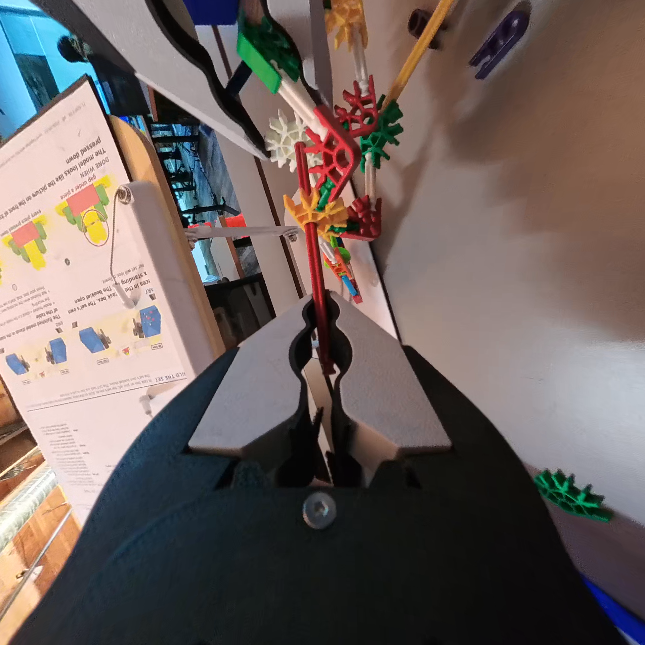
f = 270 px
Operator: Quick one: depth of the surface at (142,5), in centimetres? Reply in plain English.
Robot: From the viewpoint of this photo, the surface at (142,5) is 9 cm away.
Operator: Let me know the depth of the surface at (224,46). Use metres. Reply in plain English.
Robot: The camera is separated from the surface at (224,46) by 0.38 m.
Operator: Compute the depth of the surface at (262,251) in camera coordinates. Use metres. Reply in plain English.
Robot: The surface at (262,251) has a depth from the camera of 0.53 m.
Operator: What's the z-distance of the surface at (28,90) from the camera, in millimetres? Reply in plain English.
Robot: In camera coordinates, the surface at (28,90) has a depth of 4298 mm.
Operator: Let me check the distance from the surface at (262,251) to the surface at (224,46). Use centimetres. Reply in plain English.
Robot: The distance separating the surface at (262,251) and the surface at (224,46) is roughly 29 cm.
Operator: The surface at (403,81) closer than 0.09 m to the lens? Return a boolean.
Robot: false
